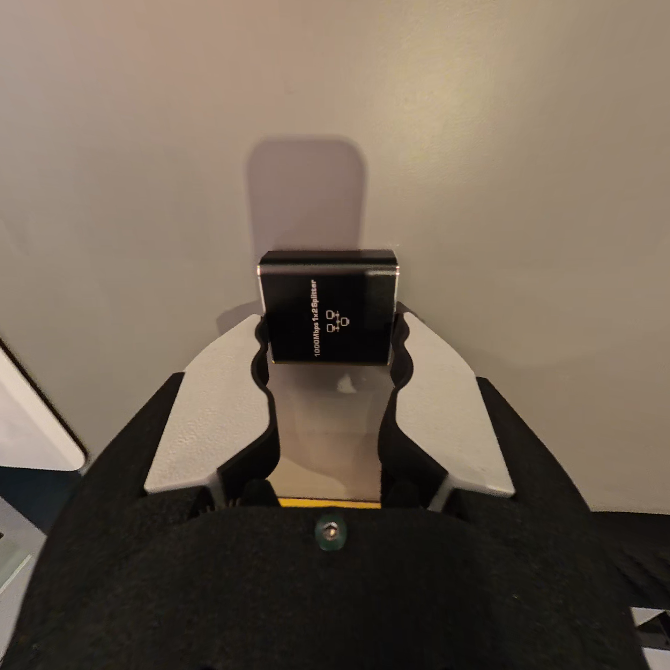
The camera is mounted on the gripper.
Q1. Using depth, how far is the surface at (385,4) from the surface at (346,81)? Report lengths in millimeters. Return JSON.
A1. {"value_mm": 21}

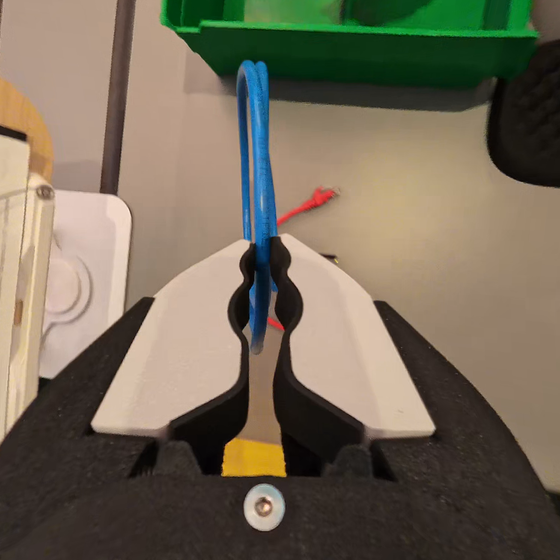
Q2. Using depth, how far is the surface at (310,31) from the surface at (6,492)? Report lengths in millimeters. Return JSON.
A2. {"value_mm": 308}

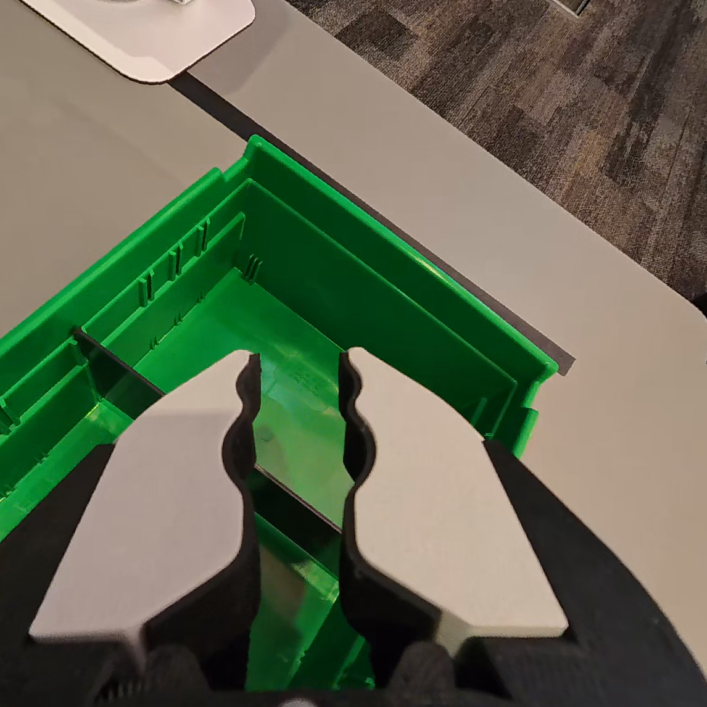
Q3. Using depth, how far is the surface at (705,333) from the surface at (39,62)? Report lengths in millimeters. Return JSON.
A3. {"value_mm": 628}

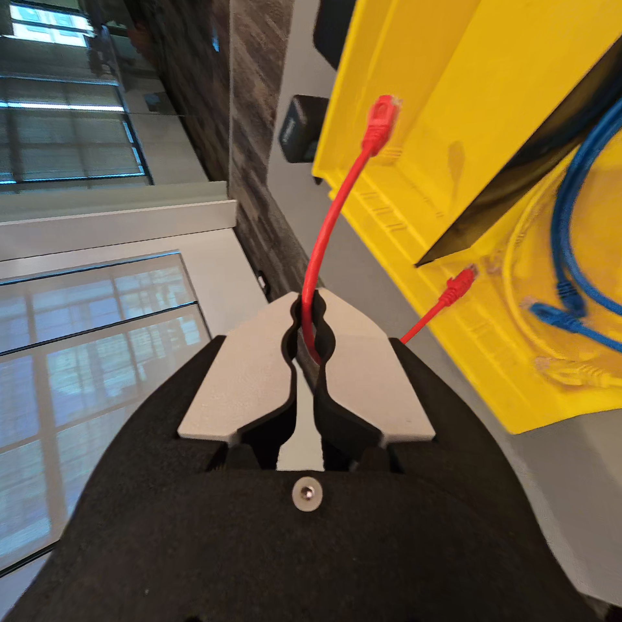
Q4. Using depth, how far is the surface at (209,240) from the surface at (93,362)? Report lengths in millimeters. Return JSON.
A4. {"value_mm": 1736}

